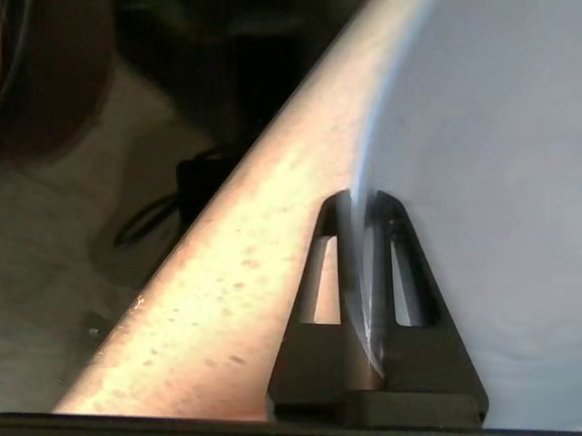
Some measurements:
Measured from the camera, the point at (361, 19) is 11.4 cm away.
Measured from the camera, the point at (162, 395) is 14.5 cm away.
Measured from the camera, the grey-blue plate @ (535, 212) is 13.1 cm away.
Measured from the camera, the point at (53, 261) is 13.3 cm away.
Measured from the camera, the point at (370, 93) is 11.4 cm away.
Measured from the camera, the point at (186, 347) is 14.1 cm away.
